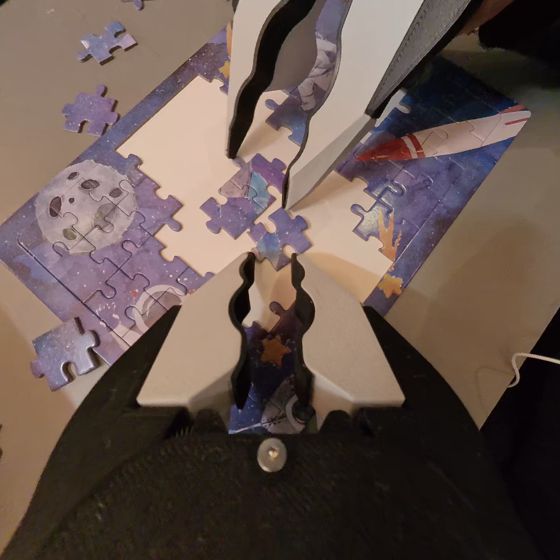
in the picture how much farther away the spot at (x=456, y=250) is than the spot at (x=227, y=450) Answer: Around 10.9 cm.
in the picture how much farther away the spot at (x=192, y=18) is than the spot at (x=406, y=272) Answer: Around 3.9 cm.
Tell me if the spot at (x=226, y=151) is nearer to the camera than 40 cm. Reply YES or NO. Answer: YES.
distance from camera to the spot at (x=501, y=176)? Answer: Around 17.1 cm.
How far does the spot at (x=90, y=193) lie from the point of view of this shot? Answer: Around 16.2 cm.
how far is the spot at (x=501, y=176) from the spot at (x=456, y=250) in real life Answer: Around 6.4 cm.
